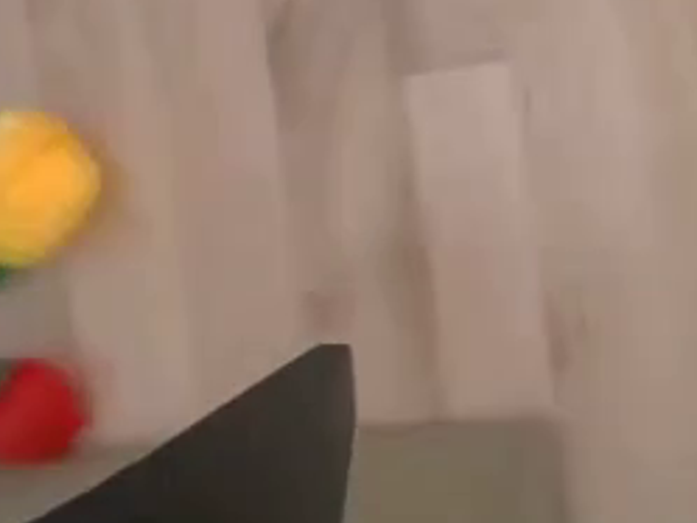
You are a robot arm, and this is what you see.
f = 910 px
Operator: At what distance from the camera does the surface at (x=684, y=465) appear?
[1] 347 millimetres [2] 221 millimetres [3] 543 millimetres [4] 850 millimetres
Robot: 1
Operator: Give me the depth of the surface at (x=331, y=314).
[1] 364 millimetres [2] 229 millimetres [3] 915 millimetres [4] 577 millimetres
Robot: 1
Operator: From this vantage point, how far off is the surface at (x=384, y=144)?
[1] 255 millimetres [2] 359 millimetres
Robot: 2
